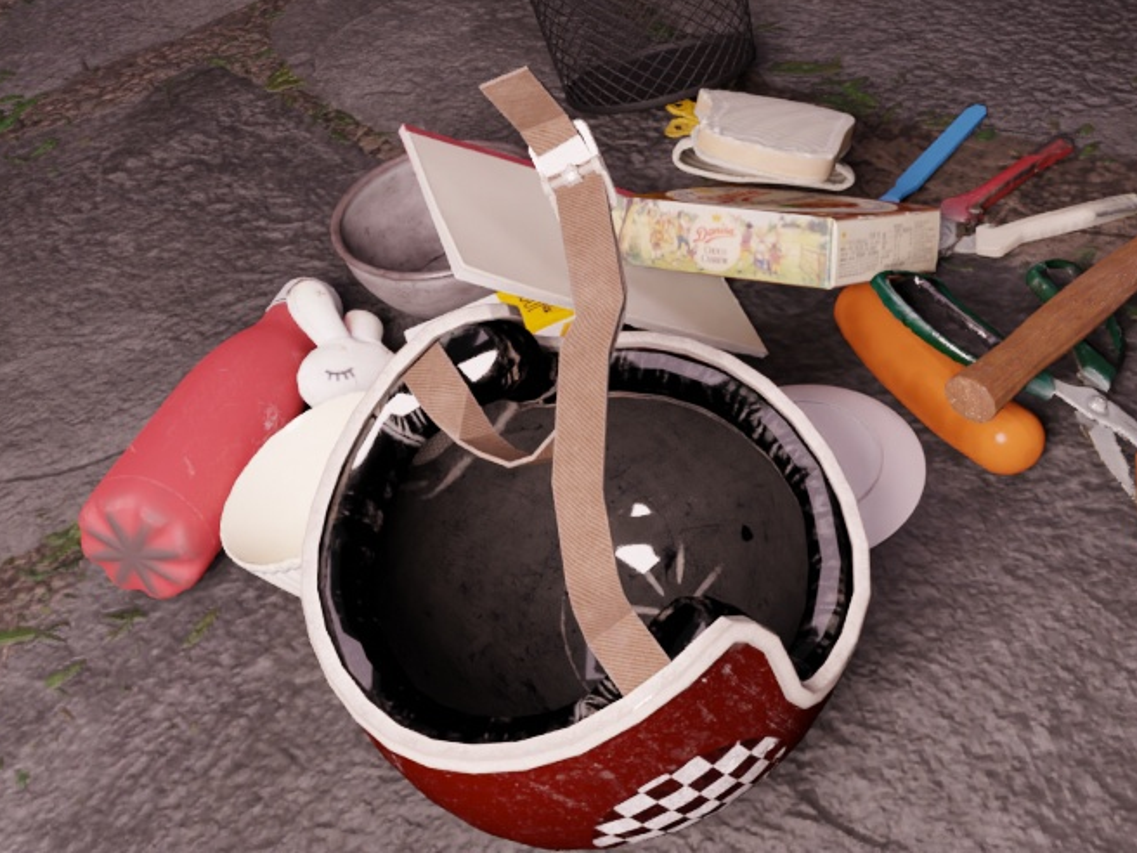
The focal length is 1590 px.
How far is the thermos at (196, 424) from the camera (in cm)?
92.8
